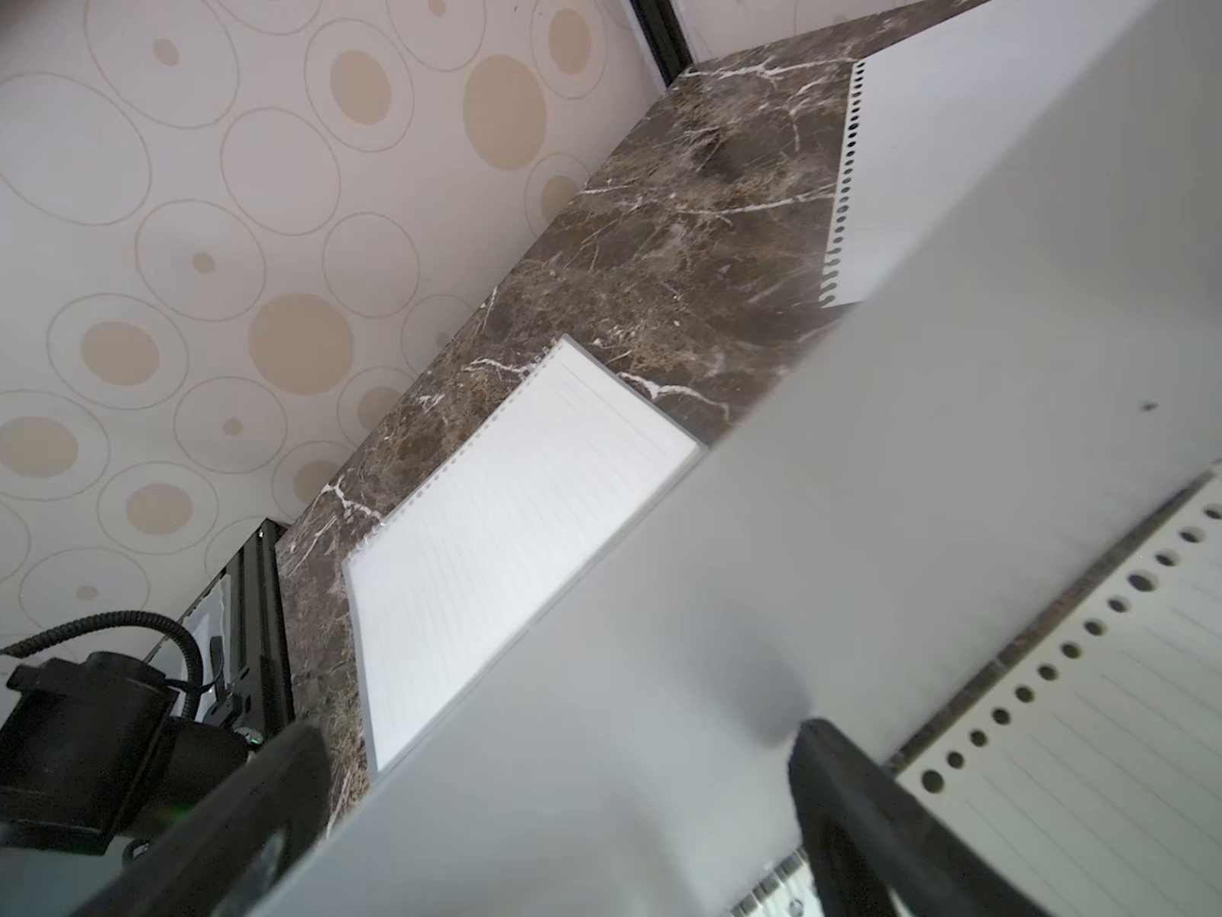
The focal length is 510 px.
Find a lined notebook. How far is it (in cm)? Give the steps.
Location: (573, 453)
Opposite edges: (359, 668), (634, 392)
Span in the image = sqrt((634 - 359)^2 + (668 - 392)^2) = 390 px
Physical span ≈ 26.0 cm
Distance from the camera = focal length * physical span / span in the image = 510 * 26.0 / 390 = 34.0 cm
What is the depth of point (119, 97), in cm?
42.9
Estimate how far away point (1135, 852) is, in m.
0.134
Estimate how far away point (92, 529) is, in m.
0.528
